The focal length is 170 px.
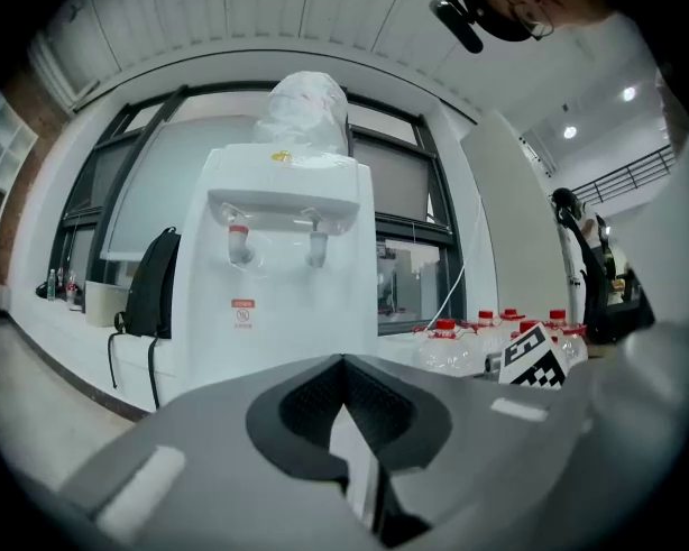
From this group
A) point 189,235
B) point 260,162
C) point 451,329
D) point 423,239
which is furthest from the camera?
point 423,239

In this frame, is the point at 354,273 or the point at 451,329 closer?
the point at 354,273

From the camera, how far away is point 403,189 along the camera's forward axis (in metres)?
1.279

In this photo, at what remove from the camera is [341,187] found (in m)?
0.257

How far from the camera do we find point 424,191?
134.3 centimetres

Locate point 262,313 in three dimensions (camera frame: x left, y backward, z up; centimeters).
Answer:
(12.1, -23.2, -5.7)

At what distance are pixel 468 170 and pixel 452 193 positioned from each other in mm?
231

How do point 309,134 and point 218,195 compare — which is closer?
point 218,195

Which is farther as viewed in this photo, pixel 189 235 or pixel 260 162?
pixel 260 162

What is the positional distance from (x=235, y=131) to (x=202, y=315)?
1.462 m

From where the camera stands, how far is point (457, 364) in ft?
1.452

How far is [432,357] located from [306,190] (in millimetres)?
583

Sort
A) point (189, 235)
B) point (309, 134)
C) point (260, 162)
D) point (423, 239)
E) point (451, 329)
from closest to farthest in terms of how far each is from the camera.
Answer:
point (189, 235), point (260, 162), point (309, 134), point (451, 329), point (423, 239)

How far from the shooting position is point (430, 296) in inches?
54.13

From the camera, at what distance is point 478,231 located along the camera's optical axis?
98.2 cm

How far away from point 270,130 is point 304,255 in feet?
1.031

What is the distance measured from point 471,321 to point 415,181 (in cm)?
122.9

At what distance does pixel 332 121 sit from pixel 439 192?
127.5 centimetres

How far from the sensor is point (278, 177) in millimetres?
229

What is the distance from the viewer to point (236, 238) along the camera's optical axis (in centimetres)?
19.0

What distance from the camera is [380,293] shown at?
4.050 feet

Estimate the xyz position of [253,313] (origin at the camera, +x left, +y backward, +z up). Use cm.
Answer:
(13.4, -22.8, -5.6)

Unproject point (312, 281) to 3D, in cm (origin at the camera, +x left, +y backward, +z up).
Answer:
(5.0, -26.0, -0.9)
